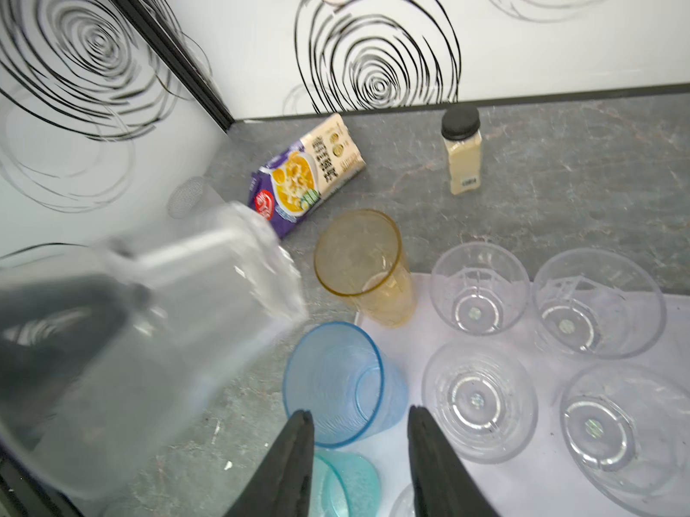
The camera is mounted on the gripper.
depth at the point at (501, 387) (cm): 29.0
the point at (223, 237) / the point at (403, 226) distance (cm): 32.8
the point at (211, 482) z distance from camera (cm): 36.8
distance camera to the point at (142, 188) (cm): 64.4
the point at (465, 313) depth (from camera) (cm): 33.0
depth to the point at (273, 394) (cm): 38.6
